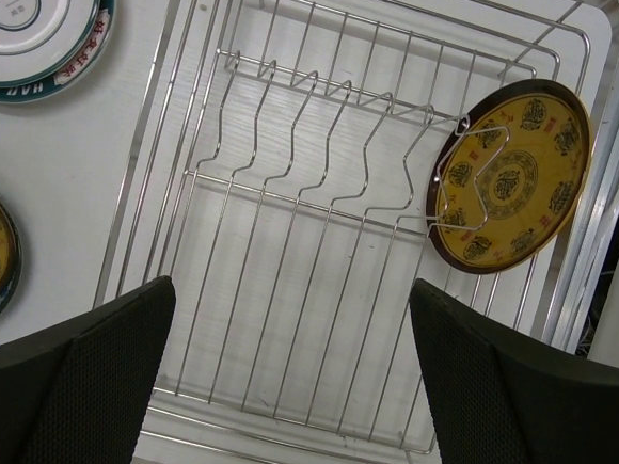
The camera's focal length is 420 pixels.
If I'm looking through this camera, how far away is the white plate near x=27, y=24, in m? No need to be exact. Somewhere near 0.36 m.
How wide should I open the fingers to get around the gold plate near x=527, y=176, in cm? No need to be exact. 15 cm wide.
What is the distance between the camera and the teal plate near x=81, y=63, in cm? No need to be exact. The depth is 36 cm.
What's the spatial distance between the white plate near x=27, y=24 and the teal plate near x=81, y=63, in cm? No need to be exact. It comes to 6 cm.
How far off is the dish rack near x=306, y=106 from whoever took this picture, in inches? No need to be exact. Estimated at 15 in.
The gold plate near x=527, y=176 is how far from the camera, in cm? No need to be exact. Around 30 cm.
